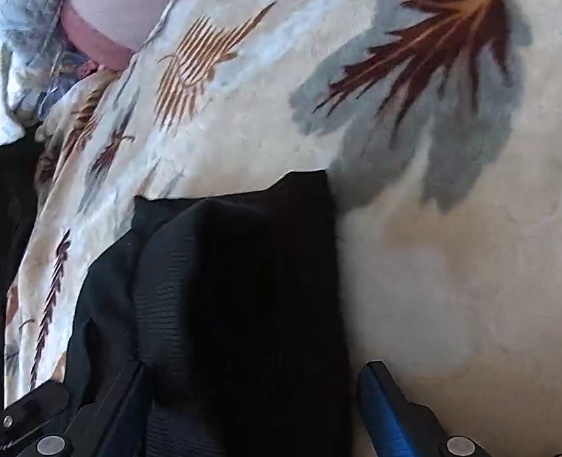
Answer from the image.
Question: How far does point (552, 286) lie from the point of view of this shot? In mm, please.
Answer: 82 mm

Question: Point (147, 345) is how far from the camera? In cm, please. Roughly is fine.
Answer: 11 cm

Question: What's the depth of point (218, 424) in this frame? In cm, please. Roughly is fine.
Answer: 10 cm

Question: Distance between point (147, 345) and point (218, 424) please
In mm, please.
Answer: 35 mm

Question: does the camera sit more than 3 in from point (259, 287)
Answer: Yes

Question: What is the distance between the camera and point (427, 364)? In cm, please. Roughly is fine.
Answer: 10 cm

